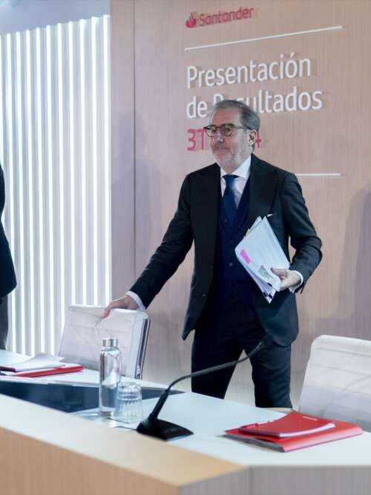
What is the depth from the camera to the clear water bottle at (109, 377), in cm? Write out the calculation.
Edge pixels: (111, 337), (109, 417)
True size parallel to the image plane ~ 23.4 cm
Size in pixels = sqrt((111 - 109)**2 + (417 - 337)**2) = 80 px
Focal length ~ 840 px
Depth = focal length * true size / size in pixels = 840 * 23.4 / 80 = 245.7 cm
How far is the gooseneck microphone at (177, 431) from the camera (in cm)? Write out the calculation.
Edge pixels: (136, 431), (261, 341)
True size parallel to the image plane ~ 40.4 cm
Size in pixels = sqrt((261 - 136)**2 + (431 - 341)**2) = 154 px
Depth = focal length * true size / size in pixels = 840 * 40.4 / 154 = 220.4 cm
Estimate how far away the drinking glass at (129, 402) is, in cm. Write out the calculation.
Edge pixels: (133, 379), (126, 424)
True size parallel to the image plane ~ 13.1 cm
Size in pixels = sqrt((133 - 126)**2 + (424 - 379)**2) = 46 px
Depth = focal length * true size / size in pixels = 840 * 13.1 / 46 = 239.2 cm
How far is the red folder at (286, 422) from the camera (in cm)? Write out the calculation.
Edge pixels: (240, 431), (330, 420)
True size parallel to the image plane ~ 23.6 cm
Size in pixels = sqrt((330 - 240)**2 + (431 - 420)**2) = 91 px
Depth = focal length * true size / size in pixels = 840 * 23.6 / 91 = 217.8 cm
